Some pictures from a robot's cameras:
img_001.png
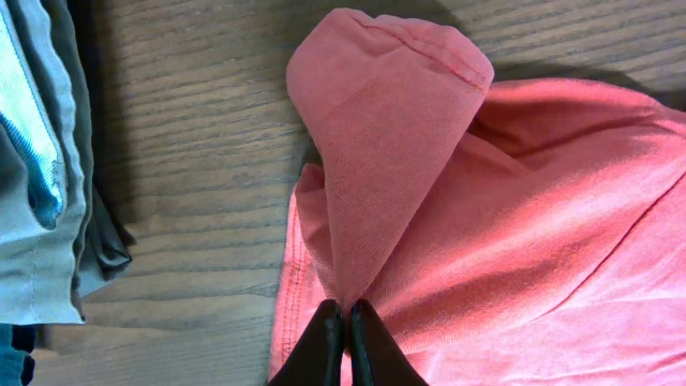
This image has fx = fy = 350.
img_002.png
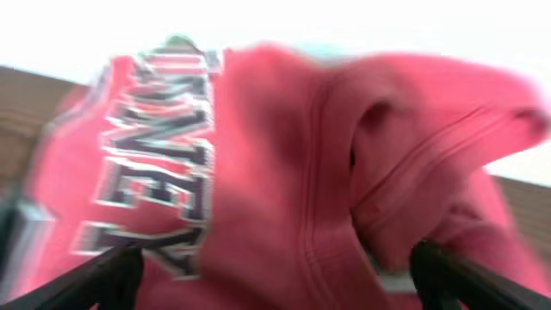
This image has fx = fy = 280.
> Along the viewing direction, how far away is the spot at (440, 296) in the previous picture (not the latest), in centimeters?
17.4 centimeters
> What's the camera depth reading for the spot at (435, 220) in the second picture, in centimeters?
10.8 centimeters
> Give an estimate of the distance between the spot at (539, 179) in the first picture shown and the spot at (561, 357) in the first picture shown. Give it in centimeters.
10.8 centimeters
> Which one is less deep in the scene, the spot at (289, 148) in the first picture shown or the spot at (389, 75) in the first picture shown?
the spot at (389, 75) in the first picture shown
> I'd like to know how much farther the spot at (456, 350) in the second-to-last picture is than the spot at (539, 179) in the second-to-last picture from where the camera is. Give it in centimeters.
3.0 centimeters
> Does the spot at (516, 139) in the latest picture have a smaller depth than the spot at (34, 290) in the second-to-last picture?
yes
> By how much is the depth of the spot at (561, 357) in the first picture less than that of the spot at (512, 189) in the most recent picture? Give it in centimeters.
6.1 centimeters
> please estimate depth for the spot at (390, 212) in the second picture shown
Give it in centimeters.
10.7 centimeters
